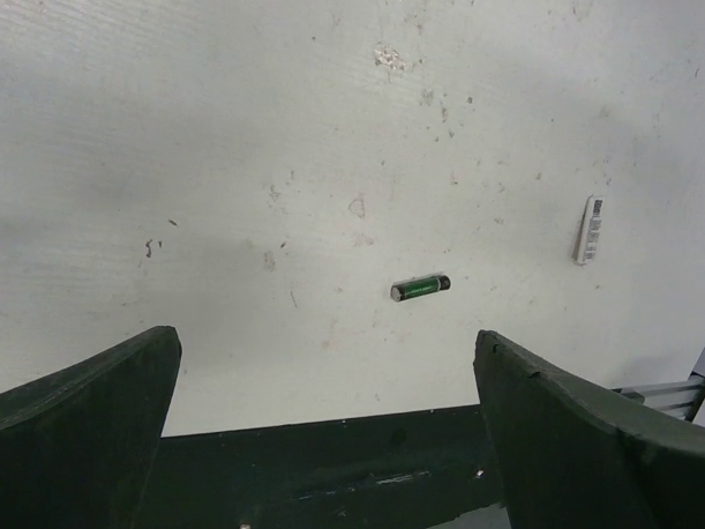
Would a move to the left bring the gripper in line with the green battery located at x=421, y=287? no
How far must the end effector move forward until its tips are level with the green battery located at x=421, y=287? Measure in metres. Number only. 0.122
